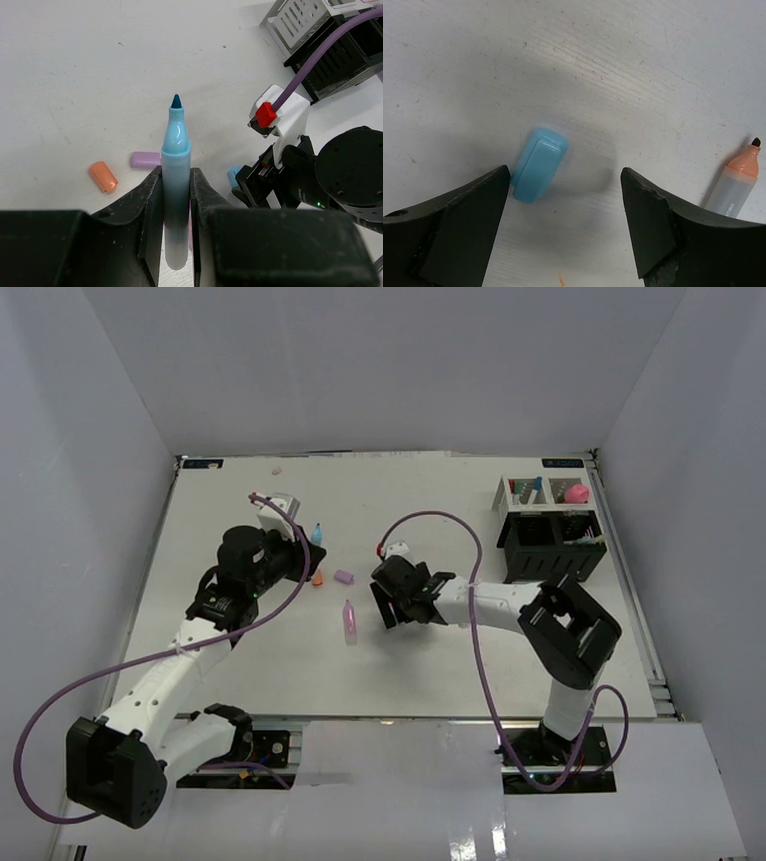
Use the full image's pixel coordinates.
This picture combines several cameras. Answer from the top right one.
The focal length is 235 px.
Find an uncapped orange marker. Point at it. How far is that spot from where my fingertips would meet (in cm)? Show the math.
Where the fingertips would meet: pixel (564, 173), depth: about 14.9 cm
Uncapped orange marker: pixel (736, 185), depth: about 16.3 cm
Ahead = object depth - fingertip depth = 16.3 - 14.9 = 1.4 cm
Right of the fingertips: about 12.0 cm
Down from the fingertips: about 1.1 cm
Distance = sqrt(ahead^2 + right^2 + down^2) = sqrt(1.4^2 + 12.0^2 + 1.1^2) = 12.1 cm
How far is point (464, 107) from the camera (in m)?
0.14
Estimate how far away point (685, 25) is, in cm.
14.2
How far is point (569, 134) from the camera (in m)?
0.15
